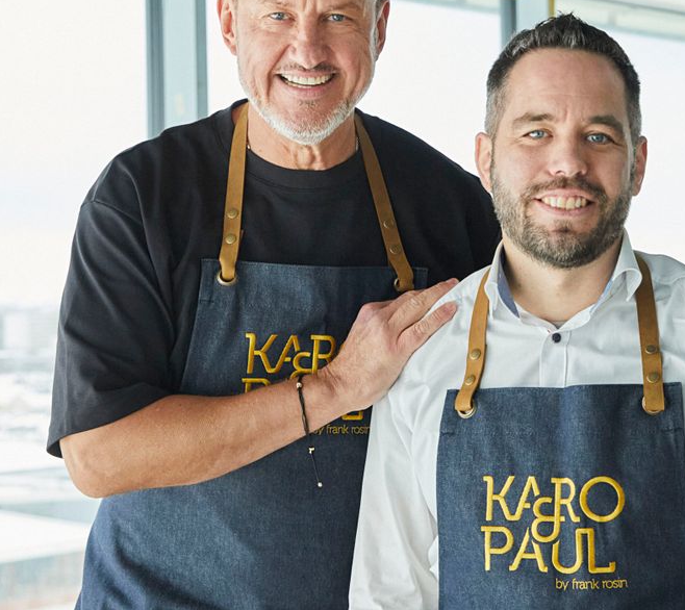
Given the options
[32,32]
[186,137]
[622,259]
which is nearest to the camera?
[622,259]

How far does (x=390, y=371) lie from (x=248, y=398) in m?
0.21

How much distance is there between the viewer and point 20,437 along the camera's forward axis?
11.3 ft

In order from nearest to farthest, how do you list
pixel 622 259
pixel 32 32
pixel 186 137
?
pixel 622 259 < pixel 186 137 < pixel 32 32

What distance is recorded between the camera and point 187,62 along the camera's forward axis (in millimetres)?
3629

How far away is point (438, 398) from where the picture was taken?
1.67 metres

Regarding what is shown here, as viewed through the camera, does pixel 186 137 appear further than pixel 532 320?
Yes

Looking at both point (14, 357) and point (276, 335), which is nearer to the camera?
point (276, 335)

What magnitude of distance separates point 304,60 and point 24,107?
1827 millimetres

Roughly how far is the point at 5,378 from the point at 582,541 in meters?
2.28

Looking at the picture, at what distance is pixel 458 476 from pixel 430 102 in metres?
2.87

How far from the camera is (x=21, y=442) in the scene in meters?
3.44

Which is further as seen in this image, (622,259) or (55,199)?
(55,199)

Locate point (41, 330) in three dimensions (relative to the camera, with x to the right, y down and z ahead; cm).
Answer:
(-83, 7, 350)

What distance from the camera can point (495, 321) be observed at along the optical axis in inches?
65.7

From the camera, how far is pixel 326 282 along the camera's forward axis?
6.24 feet

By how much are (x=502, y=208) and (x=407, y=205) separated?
13.2 inches

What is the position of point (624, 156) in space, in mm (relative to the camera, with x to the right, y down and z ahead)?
(375, -198, 1657)

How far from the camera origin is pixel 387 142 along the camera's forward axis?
209 centimetres

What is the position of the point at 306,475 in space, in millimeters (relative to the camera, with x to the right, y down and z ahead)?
(-53, 252, 1845)

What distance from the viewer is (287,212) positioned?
6.36 feet

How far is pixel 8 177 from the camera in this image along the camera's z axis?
3.43 meters

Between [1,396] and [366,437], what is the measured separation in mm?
1826
